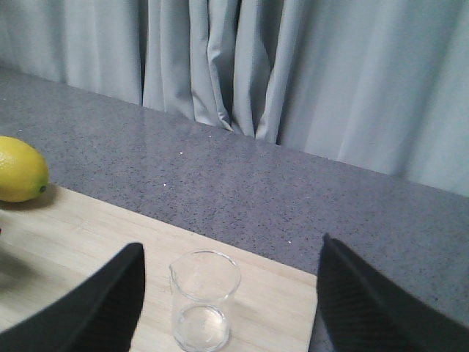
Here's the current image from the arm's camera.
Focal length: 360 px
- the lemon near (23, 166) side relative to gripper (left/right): Left
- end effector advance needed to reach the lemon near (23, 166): 24.5 centimetres
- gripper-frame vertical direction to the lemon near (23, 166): Down
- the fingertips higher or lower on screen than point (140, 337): Higher
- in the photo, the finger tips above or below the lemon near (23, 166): Below
